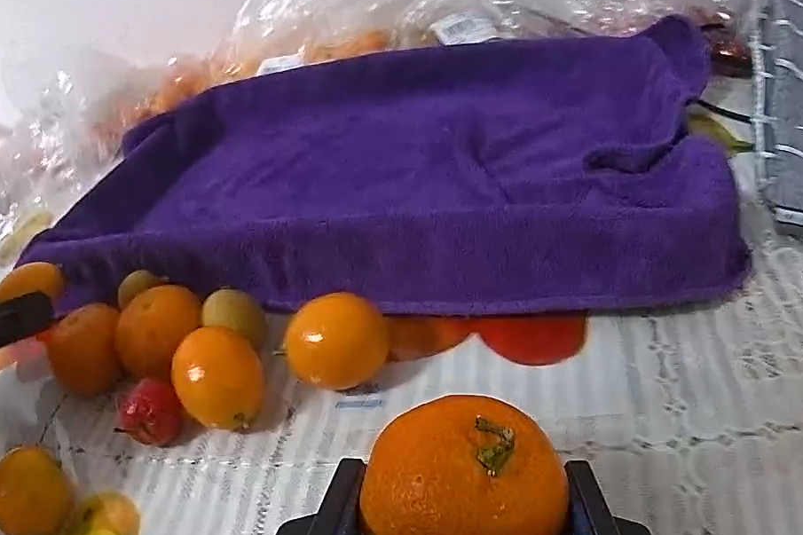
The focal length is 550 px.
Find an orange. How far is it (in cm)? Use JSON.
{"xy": [465, 482], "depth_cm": 9.4}
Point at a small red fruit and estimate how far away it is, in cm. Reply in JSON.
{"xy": [150, 413], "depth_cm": 16.3}
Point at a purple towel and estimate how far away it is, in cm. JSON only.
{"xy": [495, 177], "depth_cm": 24.7}
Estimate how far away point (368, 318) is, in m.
0.169
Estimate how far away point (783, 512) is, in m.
0.121
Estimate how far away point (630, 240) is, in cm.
16.2
